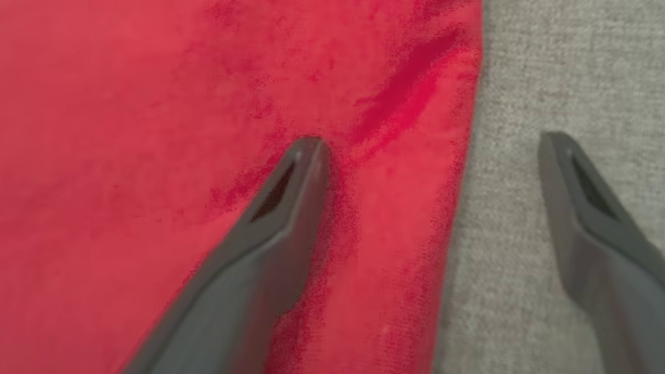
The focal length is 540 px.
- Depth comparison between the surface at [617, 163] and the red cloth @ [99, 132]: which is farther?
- The red cloth @ [99, 132].
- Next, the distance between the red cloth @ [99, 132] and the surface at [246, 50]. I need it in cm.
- 3.6 cm
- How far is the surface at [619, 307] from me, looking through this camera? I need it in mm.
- Somewhere near 70 mm.
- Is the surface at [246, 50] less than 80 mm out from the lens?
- No
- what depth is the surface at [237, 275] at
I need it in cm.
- About 8.1 cm from the camera.
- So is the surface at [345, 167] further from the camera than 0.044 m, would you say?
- Yes
